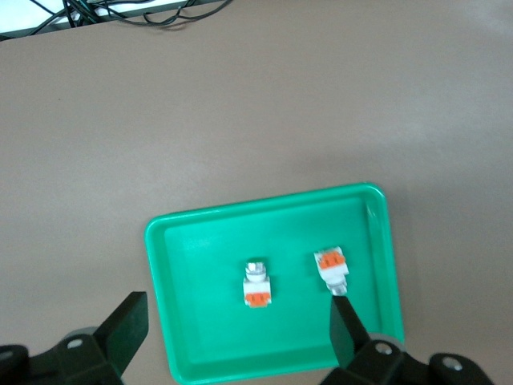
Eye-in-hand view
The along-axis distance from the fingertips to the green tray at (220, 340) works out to 28.3 centimetres.
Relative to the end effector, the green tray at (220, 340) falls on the left.
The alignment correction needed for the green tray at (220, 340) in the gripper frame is 4.8 centimetres to the left and 17.9 centimetres down.
